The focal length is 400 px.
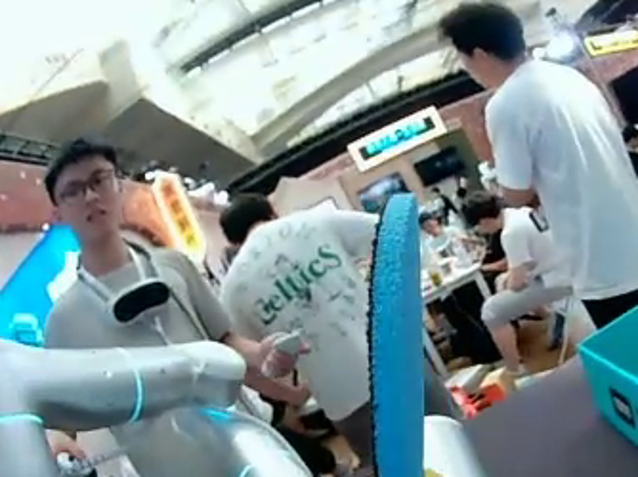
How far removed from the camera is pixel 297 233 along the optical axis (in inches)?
52.00

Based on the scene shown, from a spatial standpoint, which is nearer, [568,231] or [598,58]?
[568,231]

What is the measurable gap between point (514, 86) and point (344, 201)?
6.624 meters

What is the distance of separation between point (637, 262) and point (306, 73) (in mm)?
6751

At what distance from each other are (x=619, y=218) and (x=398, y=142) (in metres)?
6.688

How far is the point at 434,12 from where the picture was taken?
5.910 meters

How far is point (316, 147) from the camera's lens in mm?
7733

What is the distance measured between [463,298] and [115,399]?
99.08 inches

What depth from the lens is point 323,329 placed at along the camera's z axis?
121.8 cm

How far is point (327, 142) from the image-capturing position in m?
7.702

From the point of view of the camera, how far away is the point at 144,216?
481.2cm

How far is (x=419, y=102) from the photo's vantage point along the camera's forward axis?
7232 mm

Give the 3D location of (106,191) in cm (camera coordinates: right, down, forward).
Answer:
(-51.1, -13.4, 86.5)

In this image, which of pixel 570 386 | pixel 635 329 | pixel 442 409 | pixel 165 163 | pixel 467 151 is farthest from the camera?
pixel 467 151

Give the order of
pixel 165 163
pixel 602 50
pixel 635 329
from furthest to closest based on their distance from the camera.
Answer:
1. pixel 165 163
2. pixel 602 50
3. pixel 635 329

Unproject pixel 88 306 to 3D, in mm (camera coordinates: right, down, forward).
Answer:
(-557, 125, 840)

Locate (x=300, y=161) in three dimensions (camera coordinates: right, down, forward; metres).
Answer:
(-0.389, -1.513, 7.796)

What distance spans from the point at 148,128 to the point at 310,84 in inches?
122.42

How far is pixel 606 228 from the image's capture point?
86.9 centimetres

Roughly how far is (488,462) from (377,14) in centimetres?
704.4

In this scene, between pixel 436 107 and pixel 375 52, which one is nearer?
pixel 375 52

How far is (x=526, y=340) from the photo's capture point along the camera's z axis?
7.622 feet

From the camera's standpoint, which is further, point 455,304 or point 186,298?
point 455,304
